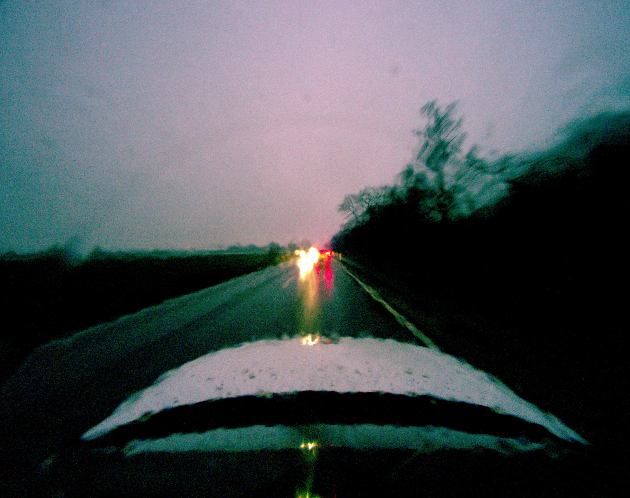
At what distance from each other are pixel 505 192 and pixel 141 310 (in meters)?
15.1

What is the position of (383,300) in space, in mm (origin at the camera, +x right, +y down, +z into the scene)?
(1876, 1524, 6941)

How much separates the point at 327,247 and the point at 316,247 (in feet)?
3.63

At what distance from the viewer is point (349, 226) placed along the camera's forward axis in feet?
134

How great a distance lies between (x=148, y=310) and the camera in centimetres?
686

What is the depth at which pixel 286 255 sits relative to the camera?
1463 inches

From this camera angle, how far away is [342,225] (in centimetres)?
4099

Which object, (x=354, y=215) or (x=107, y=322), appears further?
(x=354, y=215)

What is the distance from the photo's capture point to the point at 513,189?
10456 mm

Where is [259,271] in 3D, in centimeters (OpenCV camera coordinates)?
(-472, 183, 1858)

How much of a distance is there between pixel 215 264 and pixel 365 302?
1752 inches

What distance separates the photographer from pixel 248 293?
8564 millimetres

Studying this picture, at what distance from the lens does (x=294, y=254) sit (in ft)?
165

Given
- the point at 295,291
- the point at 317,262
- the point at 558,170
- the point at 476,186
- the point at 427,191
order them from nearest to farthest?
the point at 295,291
the point at 558,170
the point at 476,186
the point at 427,191
the point at 317,262

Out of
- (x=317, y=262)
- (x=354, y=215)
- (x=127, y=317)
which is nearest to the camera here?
(x=127, y=317)

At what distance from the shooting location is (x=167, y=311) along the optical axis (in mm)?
6762

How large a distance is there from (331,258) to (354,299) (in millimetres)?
16787

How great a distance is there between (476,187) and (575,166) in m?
8.06

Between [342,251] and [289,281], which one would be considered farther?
[342,251]

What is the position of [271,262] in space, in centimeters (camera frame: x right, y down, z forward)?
(-800, 240, 3903)

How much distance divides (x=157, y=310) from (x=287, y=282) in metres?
5.05

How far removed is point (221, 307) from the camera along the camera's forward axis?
6694 mm

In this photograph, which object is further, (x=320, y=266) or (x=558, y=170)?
(x=320, y=266)
